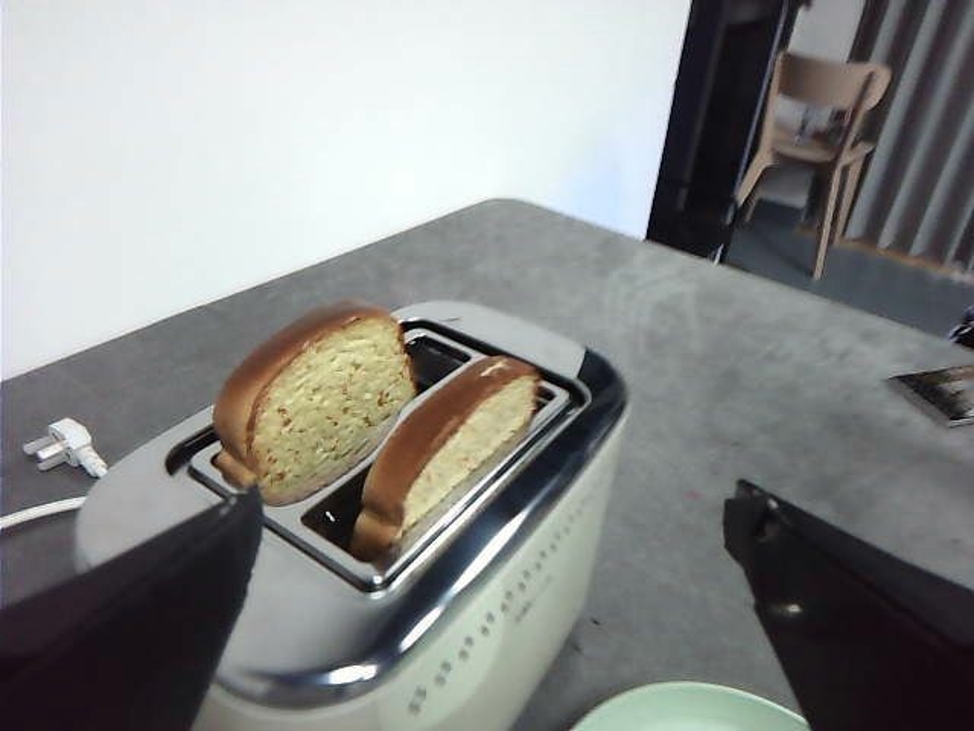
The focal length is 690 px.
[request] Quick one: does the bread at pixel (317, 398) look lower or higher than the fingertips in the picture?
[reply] Higher.
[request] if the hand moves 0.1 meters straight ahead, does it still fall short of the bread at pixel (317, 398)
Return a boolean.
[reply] True
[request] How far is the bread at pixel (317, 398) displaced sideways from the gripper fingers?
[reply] Left by 79 millimeters.
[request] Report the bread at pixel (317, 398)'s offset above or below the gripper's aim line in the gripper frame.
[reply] Down by 47 millimeters.
